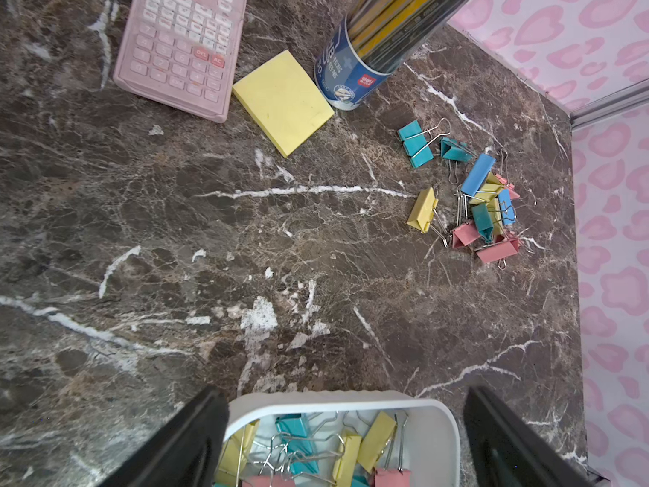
Question: How far is point (208, 295) from point (343, 138)? Report lengths in inches. Round it. Number only.
Answer: 8

Question: Find the real distance, not the image one, between point (251, 303) and point (69, 451). Report lengths in inches. Round it. Number only.
Answer: 6

Question: What's the camera's distance to point (251, 303)? Report lengths in inches. Round it. Number only.
Answer: 11

Question: Is point (159, 462) less than 1 inch out from the lens?
Answer: No

Question: Which one is deeper in the image, point (161, 198) or point (387, 441)?
Answer: point (387, 441)

Question: How far into the scene is point (69, 451), counting from the camera? Report lengths in inches. Round it. Number only.
Answer: 8

Question: Point (343, 138) or point (208, 295), farther from camera?
Answer: point (343, 138)

Question: Taking depth into account, what's the distance between point (387, 441) and point (161, 198)? Report lengths in inches. Round it. Number only.
Answer: 12

